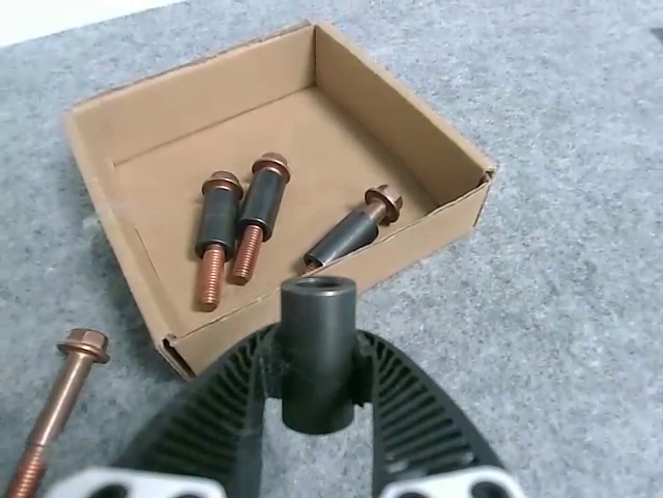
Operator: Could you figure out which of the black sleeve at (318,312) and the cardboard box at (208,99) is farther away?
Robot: The cardboard box.
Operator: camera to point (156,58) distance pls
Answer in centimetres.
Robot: 33.8 cm.
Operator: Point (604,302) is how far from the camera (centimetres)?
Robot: 20.5 cm.
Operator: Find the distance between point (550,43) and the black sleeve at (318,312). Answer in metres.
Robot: 0.315 m.
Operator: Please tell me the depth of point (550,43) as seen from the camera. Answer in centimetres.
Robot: 33.4 cm.
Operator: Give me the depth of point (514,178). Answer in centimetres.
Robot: 25.2 cm.
